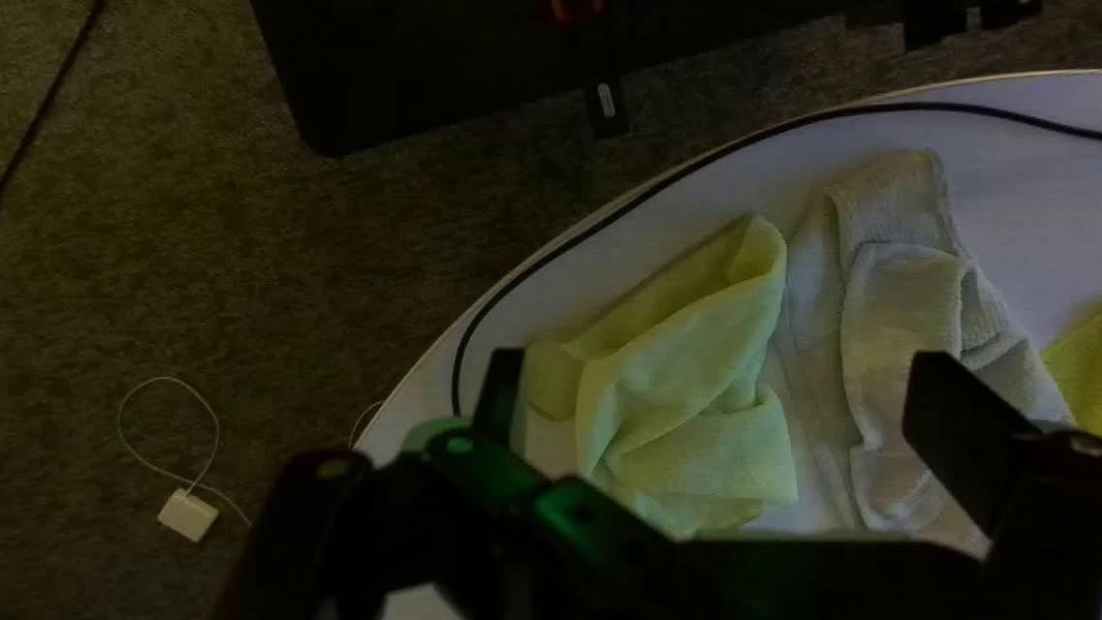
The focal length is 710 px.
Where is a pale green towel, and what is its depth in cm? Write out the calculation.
Position in the image: (683, 402)
Opposite edges: (634, 289), (770, 507)
Size in pixels = √((770 − 634)² + (507 − 289)²) = 257 px
Actual size ≈ 21.7 cm
Depth = focal length × actual size ÷ size in pixels = 710 × 21.7 ÷ 257 = 59.9 cm
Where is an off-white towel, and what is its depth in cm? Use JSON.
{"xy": [901, 329], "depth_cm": 53.2}
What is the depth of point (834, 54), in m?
1.257
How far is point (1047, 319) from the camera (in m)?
0.557
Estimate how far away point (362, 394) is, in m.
1.455
